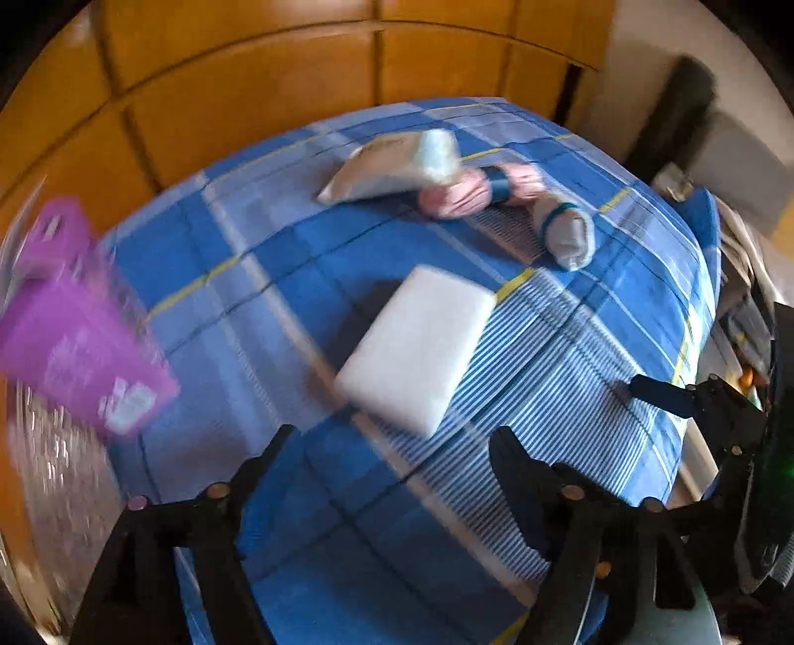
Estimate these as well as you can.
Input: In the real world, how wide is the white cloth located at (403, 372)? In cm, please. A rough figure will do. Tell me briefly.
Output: Maybe 6 centimeters.
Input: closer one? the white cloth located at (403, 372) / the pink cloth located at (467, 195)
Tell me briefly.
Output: The white cloth is nearer the lens.
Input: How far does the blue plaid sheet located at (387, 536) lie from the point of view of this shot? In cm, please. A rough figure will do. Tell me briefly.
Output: The blue plaid sheet located at (387, 536) sits about 13 centimeters away.
